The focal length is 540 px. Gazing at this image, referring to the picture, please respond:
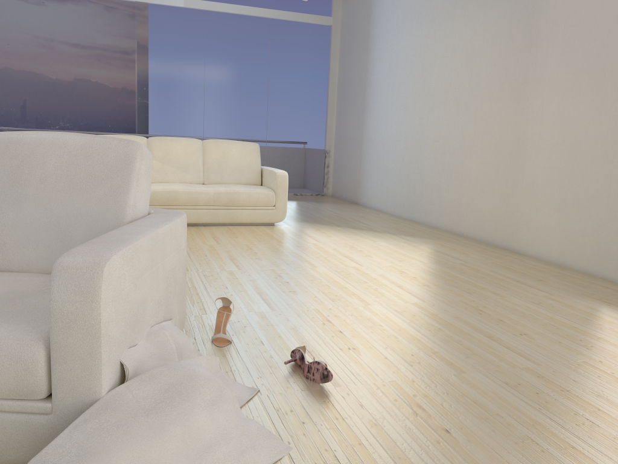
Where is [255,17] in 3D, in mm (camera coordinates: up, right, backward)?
(3285, -818, -8195)

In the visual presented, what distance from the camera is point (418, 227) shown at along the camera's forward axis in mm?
5939

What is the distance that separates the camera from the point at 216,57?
8121mm

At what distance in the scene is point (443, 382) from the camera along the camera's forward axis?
2008 millimetres

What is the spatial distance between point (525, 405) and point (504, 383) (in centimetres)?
17

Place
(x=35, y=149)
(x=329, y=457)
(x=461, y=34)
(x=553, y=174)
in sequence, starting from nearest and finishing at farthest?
1. (x=329, y=457)
2. (x=35, y=149)
3. (x=553, y=174)
4. (x=461, y=34)

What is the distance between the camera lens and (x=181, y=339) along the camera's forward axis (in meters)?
1.74

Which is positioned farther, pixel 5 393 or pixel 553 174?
pixel 553 174

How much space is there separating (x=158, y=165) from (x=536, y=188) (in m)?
3.68

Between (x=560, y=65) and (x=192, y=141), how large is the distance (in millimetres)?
3632

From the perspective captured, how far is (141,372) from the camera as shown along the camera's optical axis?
1.45 meters

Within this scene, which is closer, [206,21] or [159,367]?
[159,367]

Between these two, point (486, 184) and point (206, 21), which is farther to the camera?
point (206, 21)

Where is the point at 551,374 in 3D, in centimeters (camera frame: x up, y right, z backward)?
(-57, 97, -213)

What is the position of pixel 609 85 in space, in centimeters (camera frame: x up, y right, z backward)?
(104, 213, -379)

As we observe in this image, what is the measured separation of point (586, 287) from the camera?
3.58 meters

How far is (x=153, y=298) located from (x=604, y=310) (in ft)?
8.54

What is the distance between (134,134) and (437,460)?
849cm

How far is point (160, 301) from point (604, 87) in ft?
11.7

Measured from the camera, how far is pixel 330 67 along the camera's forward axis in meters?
8.67

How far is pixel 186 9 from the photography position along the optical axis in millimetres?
7872

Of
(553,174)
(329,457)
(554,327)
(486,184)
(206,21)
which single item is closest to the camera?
(329,457)

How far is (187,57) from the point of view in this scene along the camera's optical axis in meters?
7.99
